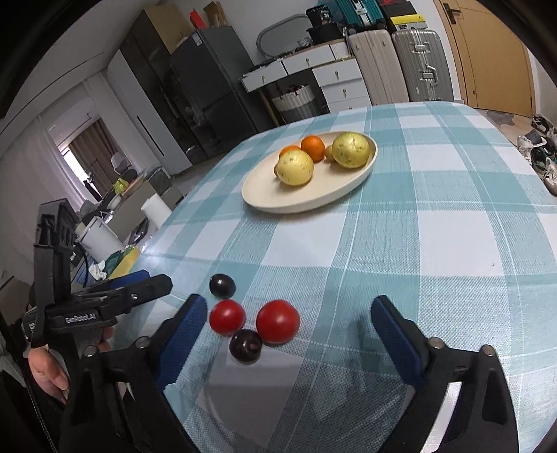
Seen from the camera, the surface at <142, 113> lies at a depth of 257.4 centimetres.
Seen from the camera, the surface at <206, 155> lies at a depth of 302.7 centimetres.
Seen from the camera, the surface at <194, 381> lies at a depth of 17.2 centimetres.
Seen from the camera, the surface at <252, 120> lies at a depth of 208.9 centimetres.
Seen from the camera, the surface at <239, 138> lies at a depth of 234.8 centimetres.
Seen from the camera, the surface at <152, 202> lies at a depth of 62.8 centimetres.
